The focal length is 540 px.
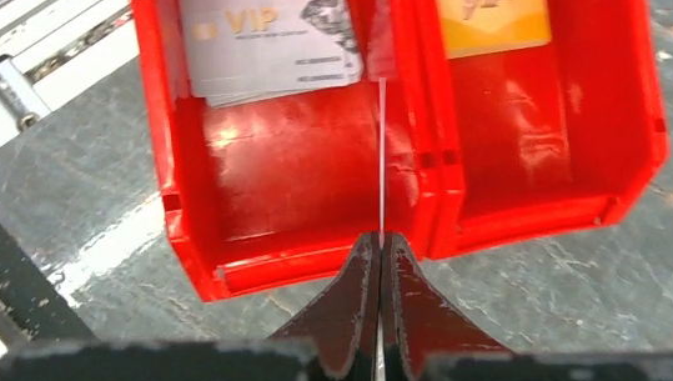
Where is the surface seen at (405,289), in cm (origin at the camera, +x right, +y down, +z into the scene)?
(1.3, 1.9, 10.2)

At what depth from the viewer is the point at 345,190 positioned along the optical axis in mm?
315

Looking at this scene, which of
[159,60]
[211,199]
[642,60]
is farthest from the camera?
[211,199]

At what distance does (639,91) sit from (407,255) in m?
0.197

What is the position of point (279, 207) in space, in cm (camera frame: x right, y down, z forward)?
(-3.2, 1.0, 31.3)

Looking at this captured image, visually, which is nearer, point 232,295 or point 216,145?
point 232,295

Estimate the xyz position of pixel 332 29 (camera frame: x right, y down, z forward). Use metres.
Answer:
(-0.002, -0.090, 0.301)

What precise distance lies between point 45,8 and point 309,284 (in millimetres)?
239

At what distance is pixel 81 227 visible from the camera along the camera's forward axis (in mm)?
307

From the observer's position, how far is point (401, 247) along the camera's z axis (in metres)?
0.132

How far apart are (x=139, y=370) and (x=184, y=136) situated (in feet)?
0.752

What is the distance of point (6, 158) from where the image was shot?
30.2 centimetres

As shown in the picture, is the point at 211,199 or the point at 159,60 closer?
the point at 159,60

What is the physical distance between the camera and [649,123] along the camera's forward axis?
0.253 meters

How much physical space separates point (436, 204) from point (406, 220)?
2.6 cm

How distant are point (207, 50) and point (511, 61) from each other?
17.6 cm

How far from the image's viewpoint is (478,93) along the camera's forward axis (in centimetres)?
31.9

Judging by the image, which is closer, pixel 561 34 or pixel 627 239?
pixel 561 34

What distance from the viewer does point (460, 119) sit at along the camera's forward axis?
319mm

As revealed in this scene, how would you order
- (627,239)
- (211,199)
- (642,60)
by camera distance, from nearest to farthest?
(642,60)
(211,199)
(627,239)

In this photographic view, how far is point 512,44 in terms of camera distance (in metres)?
0.310

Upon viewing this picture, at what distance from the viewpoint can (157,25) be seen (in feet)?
0.756

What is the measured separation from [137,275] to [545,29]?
0.900 ft
